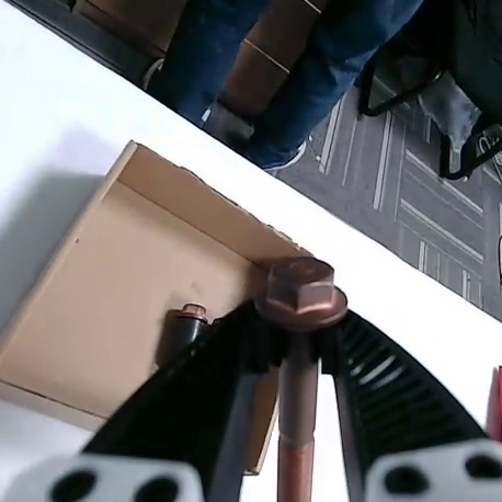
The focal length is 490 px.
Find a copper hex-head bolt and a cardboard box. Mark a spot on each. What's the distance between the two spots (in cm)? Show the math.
Copper hex-head bolt: at (300, 299), depth ≈ 11.5 cm
Cardboard box: at (157, 243), depth ≈ 36.3 cm
Gap in the image plane ≈ 11.7 cm
Depth gap = 36.3 - 11.5 = 24.8 cm
Distance = sqrt(gap in the image plane^2 + depth gap^2) = sqrt(11.7^2 + 24.8^2) = 27.4 cm
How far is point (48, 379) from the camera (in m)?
0.288
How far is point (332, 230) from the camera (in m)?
0.489
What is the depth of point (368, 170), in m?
1.867
